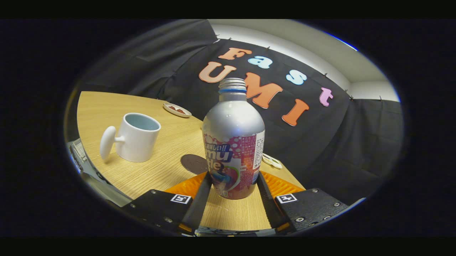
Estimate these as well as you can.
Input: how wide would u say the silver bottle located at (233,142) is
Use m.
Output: 0.061 m
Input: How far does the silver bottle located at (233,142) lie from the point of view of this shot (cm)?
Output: 9.9 cm
